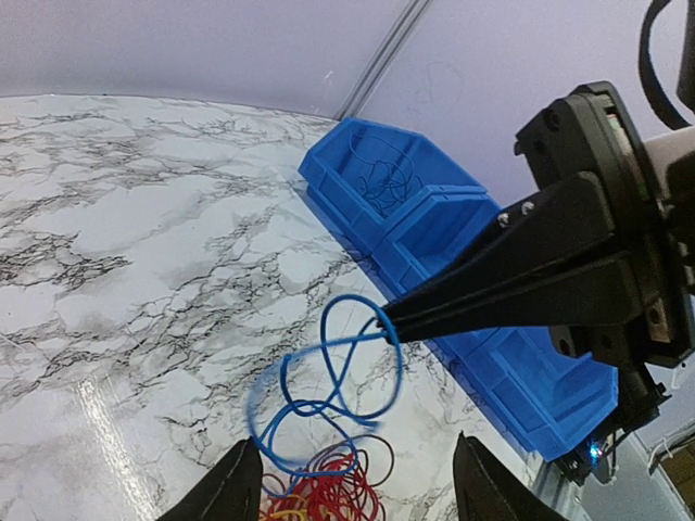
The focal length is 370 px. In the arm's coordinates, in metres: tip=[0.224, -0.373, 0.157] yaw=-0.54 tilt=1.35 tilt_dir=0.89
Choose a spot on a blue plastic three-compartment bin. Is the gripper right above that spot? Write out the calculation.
Blue plastic three-compartment bin: pixel (406, 205)
Going straight down, the gripper lands: below the picture
Error right in the picture ~ 0.096 m
Error up in the picture ~ 0.306 m
Picture right, in the arm's axes = (cos(yaw), sin(yaw)) = (cos(-0.54), sin(-0.54)) = (0.858, -0.514)
Picture up, in the arm's axes = (-sin(yaw), cos(yaw)) = (0.514, 0.858)
Move = error right * picture right + error up * picture up = 0.096 * (0.858, -0.514) + 0.306 * (0.514, 0.858) = (0.240, 0.213) m
New position = tip + move = (0.224, -0.373) + (0.240, 0.213) = (0.464, -0.160) m
Length of the move = sqrt(0.240**2 + 0.213**2) = 0.321 m
Lined up (within 0.02 m)? 0.321 >= 0.02, so no
